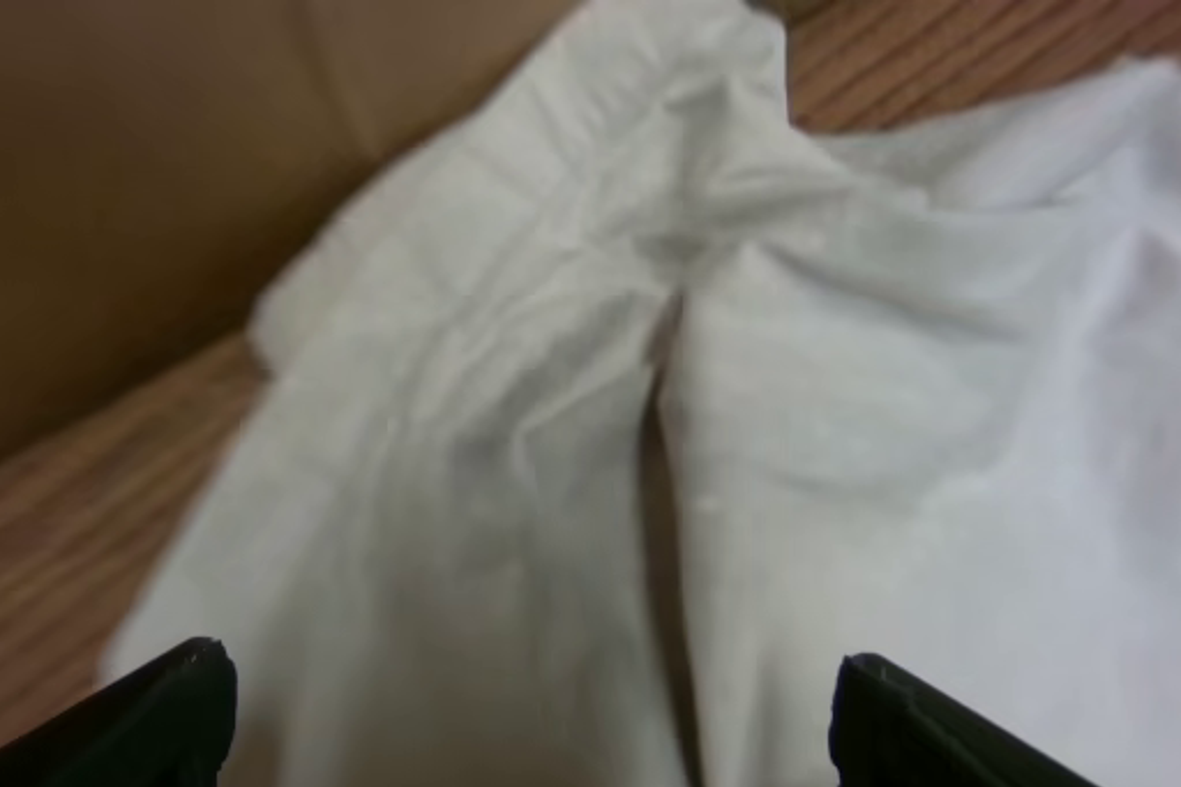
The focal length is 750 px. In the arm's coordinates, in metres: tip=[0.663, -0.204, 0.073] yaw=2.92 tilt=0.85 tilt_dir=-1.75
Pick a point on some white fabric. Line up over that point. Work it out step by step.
White fabric: pixel (967, 379)
Going straight down, the gripper lands at: (546, 701)
Error right in the picture ≈ 0.099 m
Error up in the picture ≈ 0.070 m
Picture right, in the arm's axes = (cos(yaw), sin(yaw)) = (cos(2.92), sin(2.92)) = (-0.976, 0.220)
Picture up, in the arm's axes = (-sin(yaw), cos(yaw)) = (-0.220, -0.976)
Move = error right × picture right + error up × picture up = 0.099 × (-0.976, 0.220) + 0.070 × (-0.220, -0.976) = (-0.112, -0.047) m
New position = tip + move = (0.663, -0.204) + (-0.112, -0.047) = (0.551, -0.251) m
Length of the move = √((-0.112)² + (-0.047)²) = 0.121 m
Lined up to begin with (within 0.02 m)? 0.121 ≥ 0.02, so no
